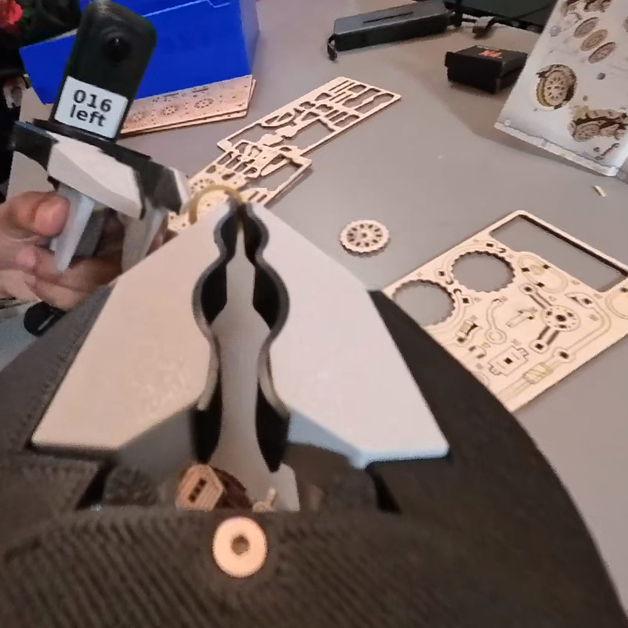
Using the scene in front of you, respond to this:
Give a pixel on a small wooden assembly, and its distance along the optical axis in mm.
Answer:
[201, 487], 185 mm

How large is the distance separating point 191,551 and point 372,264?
25.4 centimetres

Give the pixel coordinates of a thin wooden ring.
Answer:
(214, 200)

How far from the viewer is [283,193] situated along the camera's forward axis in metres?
0.354

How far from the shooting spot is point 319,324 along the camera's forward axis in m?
0.088

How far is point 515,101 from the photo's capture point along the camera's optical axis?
327 millimetres

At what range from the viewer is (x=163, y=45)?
0.454 meters

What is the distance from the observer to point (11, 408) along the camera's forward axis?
66 mm

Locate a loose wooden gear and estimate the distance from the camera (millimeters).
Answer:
(363, 236), 310 millimeters

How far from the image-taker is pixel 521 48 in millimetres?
438

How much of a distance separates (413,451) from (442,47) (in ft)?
1.723

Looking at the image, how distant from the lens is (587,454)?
21.6 cm

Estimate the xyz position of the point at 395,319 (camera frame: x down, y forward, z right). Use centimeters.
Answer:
(0.0, 9.2, 1.5)

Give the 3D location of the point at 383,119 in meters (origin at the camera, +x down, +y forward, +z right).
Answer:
(-0.186, 0.399, 0.063)

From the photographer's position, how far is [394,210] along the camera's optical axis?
322mm
